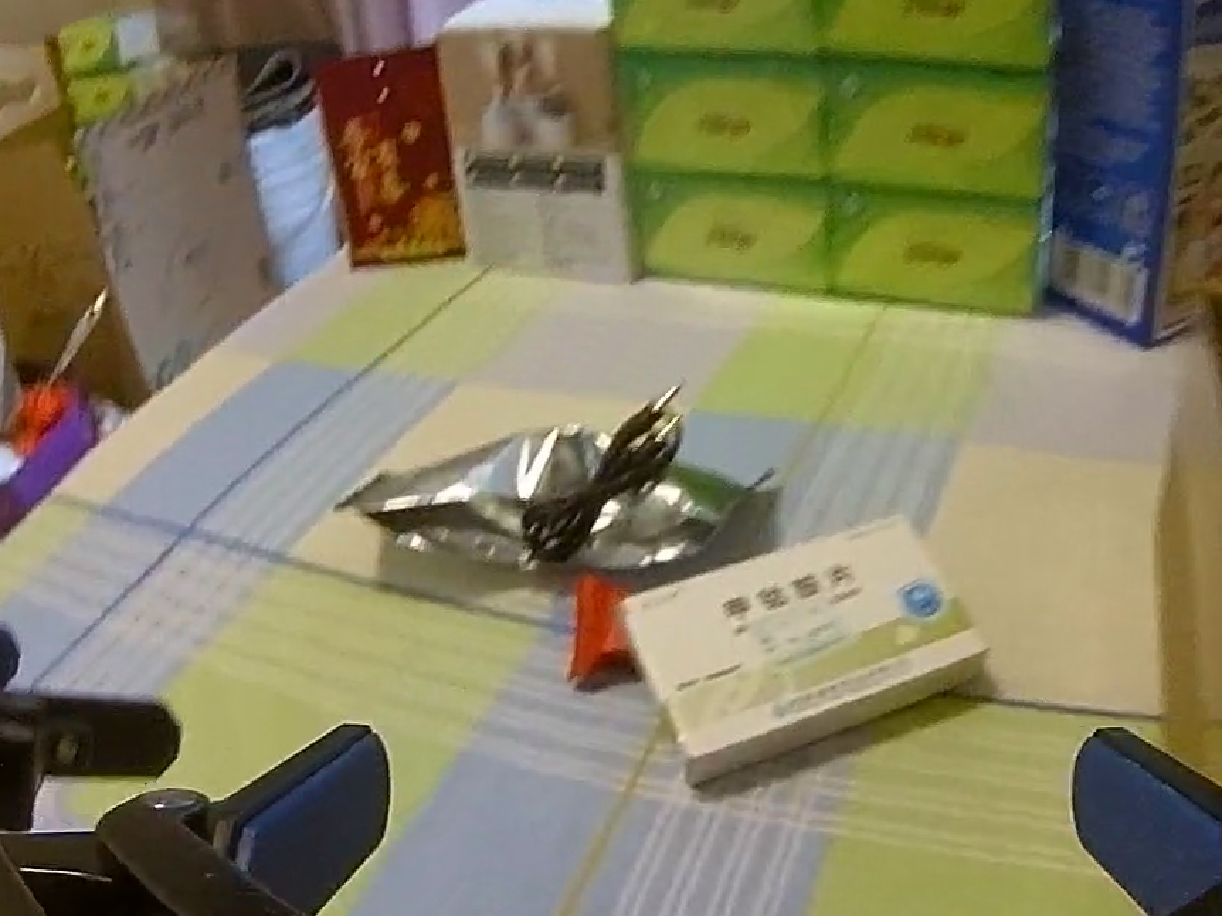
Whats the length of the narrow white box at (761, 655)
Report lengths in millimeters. 120
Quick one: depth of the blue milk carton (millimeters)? 495
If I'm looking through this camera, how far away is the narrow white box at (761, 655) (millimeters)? 383
